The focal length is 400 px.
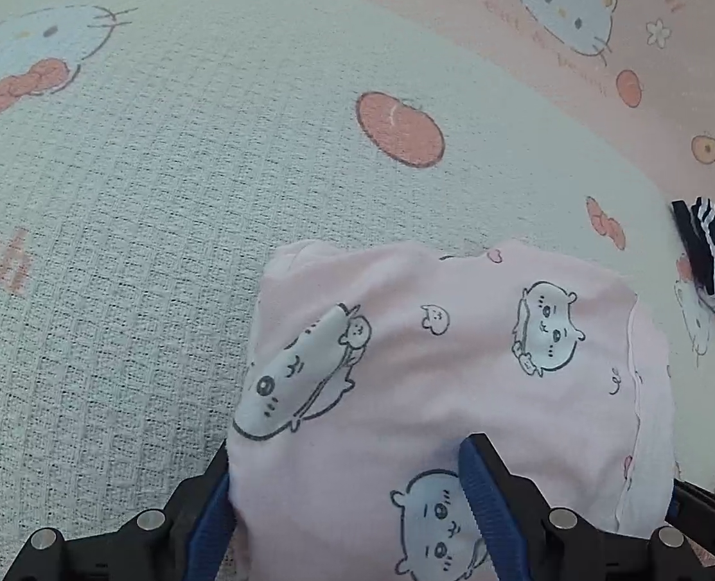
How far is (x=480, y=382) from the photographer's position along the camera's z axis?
112 millimetres

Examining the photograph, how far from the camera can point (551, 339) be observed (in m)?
0.126

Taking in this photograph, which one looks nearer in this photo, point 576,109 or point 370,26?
point 370,26

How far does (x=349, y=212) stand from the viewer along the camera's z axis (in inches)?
5.62

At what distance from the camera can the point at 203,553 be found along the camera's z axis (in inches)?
2.46

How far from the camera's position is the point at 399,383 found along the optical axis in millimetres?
104

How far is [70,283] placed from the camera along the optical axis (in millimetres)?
94

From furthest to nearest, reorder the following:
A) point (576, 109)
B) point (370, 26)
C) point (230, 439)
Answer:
point (576, 109)
point (370, 26)
point (230, 439)

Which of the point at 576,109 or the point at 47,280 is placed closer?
the point at 47,280

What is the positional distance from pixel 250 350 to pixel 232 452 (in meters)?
0.028

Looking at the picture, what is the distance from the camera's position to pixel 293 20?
17.8 centimetres

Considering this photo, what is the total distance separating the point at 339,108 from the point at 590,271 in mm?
126

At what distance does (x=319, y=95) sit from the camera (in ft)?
0.529

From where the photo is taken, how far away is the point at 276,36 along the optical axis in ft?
0.548

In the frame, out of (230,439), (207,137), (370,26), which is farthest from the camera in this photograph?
(370,26)

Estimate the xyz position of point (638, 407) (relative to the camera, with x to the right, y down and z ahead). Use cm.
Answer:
(11.1, 4.2, 12.2)

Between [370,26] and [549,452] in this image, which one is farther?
[370,26]

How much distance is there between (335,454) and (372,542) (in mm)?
26

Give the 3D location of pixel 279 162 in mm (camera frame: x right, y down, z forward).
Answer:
(-28, -48, 139)

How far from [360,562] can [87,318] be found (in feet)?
0.329

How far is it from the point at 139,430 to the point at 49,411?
0.028 m

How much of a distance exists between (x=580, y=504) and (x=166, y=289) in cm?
15.1

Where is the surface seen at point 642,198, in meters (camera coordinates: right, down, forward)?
(0.263, -0.095, 0.293)
